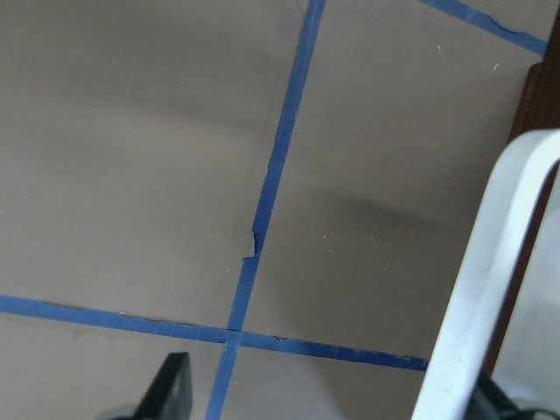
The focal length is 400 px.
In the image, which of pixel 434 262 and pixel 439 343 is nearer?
pixel 439 343

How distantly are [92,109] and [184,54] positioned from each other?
2.34 inches

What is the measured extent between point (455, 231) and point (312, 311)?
0.119m

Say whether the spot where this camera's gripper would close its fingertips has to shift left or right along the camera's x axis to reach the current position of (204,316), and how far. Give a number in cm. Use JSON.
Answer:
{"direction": "left", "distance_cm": 6.2}

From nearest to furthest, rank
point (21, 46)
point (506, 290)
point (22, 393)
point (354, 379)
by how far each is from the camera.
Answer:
point (506, 290) < point (21, 46) < point (22, 393) < point (354, 379)

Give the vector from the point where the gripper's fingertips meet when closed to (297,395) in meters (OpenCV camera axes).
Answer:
(-0.002, 0.072, 0.122)

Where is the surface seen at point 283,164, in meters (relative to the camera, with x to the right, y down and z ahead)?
(-0.001, -0.027, 0.254)

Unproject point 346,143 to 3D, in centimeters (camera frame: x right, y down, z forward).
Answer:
(4.0, -4.1, 26.2)

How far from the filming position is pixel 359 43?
254 mm

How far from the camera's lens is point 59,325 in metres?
0.236

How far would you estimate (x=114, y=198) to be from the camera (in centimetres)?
23.3

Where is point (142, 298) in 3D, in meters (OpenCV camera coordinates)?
(-0.087, 0.055, 0.245)

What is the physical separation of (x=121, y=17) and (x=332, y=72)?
0.125 m

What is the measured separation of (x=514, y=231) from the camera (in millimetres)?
141

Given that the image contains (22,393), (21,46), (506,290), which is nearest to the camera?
(506,290)

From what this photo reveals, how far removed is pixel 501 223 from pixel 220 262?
0.164 metres

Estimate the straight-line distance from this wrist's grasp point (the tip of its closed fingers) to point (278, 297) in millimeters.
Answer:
109

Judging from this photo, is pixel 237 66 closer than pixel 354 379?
Yes

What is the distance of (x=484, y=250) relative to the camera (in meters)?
0.144

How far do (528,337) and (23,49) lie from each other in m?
0.315

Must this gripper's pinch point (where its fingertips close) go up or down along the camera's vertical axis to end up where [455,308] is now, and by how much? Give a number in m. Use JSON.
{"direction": "up", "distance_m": 0.024}

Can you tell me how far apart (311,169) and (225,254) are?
0.251 ft

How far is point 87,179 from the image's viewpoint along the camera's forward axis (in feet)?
0.747

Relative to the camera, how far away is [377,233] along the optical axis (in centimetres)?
27.8

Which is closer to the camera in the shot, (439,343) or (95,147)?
(439,343)

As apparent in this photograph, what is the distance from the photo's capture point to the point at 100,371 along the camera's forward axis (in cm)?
24.6

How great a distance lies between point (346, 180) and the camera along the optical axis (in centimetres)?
26.6
